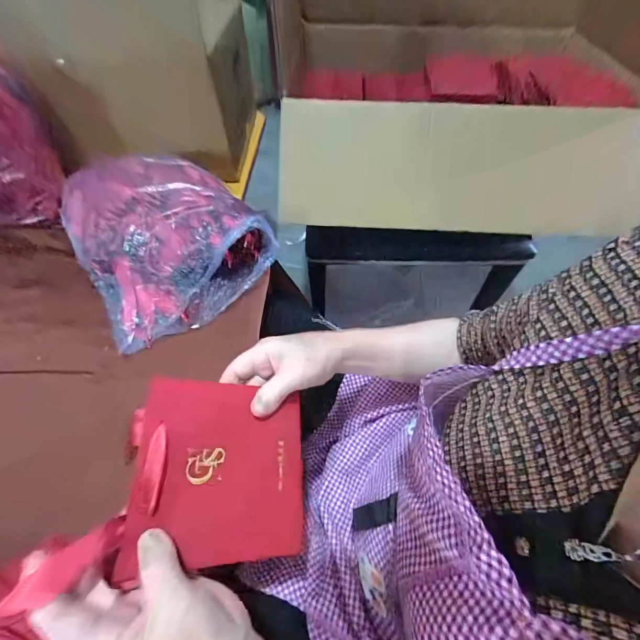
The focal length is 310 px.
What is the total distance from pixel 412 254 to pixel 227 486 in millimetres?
555

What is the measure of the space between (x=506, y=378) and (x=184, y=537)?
28.3 centimetres

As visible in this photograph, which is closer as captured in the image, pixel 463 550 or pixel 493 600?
pixel 493 600

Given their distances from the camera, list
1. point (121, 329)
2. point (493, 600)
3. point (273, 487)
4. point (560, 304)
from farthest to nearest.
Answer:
point (121, 329)
point (273, 487)
point (560, 304)
point (493, 600)

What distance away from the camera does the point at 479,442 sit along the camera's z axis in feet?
0.809

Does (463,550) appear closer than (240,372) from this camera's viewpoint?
Yes

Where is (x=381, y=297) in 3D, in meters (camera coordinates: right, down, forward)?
(0.206, -0.074, 1.052)

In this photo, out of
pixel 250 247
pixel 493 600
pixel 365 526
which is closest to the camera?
pixel 493 600

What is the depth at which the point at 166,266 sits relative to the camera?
0.438 meters

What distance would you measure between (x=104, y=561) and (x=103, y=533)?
0.054 ft

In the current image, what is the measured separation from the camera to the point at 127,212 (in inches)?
18.38

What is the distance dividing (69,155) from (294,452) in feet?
2.422

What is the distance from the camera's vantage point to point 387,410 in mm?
445

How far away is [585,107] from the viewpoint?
502mm

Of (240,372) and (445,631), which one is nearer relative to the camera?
(445,631)

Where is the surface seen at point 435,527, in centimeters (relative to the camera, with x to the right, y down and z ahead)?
(8.7, 15.5, 23.6)

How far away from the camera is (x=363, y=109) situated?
0.506 meters

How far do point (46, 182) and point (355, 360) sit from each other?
0.700 meters

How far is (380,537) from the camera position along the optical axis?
34.0 centimetres

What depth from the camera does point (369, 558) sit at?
34.7 centimetres

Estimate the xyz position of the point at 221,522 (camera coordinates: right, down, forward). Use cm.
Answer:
(-8.2, 16.9, 26.2)

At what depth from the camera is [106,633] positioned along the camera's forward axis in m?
0.188

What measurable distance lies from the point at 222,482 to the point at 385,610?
0.219 meters
